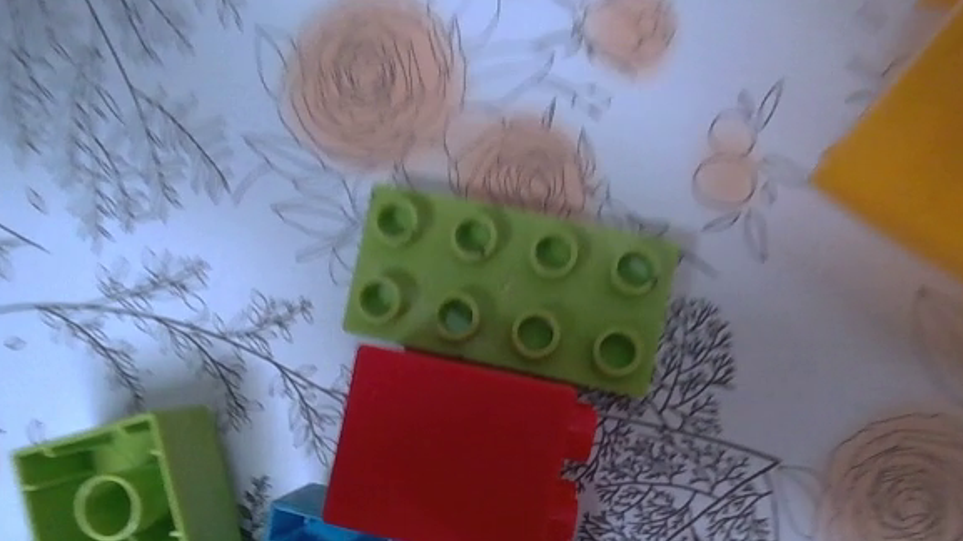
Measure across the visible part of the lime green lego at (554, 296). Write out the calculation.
Physical span ≈ 6.2 cm
Edges: (360, 254), (663, 321)
Span in pixels = √((663 − 360)² + (321 − 254)²) = 310 px
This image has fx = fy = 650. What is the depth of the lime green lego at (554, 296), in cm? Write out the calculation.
Depth = focal length × physical span ÷ span in pixels = 650 × 6.2 ÷ 310 = 13.0 cm
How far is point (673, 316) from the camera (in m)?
0.138
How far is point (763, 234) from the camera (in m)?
0.136
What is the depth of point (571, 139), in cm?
14.0
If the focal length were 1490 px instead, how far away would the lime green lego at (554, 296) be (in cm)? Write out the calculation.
Depth = focal length × physical span ÷ span in pixels = 1490 × 6.2 ÷ 310 = 29.8 cm
